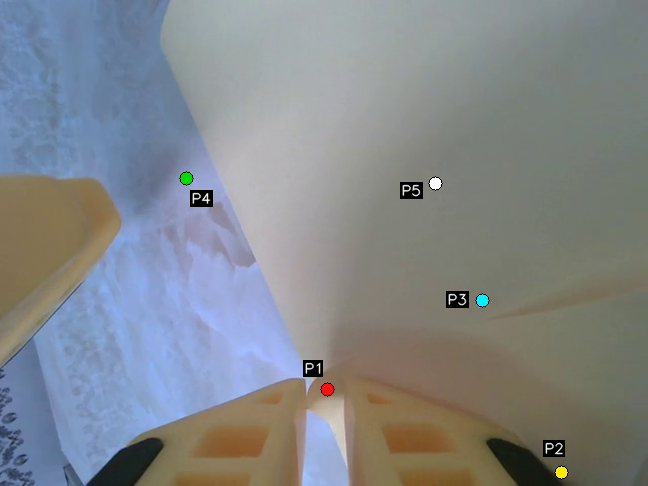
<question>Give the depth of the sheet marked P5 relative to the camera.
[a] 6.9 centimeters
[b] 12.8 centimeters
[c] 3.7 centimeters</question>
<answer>[a] 6.9 centimeters</answer>
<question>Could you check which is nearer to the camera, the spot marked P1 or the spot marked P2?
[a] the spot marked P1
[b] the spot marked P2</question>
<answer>[b] the spot marked P2</answer>
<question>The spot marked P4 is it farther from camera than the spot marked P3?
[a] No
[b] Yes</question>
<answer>[b] Yes</answer>
